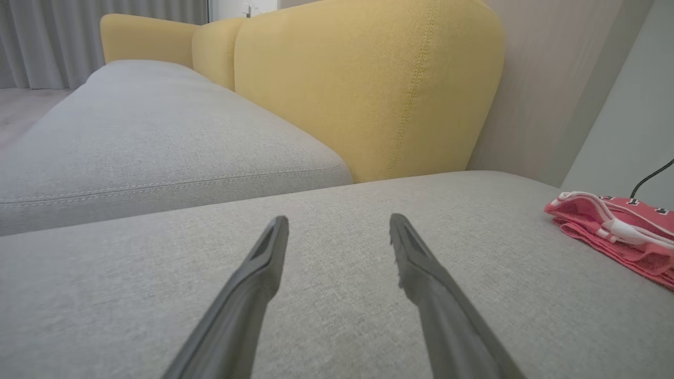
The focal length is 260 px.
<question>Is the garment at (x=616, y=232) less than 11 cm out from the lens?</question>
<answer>no</answer>
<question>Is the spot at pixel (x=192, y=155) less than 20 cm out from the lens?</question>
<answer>no</answer>
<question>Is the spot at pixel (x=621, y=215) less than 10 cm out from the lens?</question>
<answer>no</answer>
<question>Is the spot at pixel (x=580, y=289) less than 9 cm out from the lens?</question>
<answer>no</answer>
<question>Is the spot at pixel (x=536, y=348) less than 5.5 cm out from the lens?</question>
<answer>no</answer>
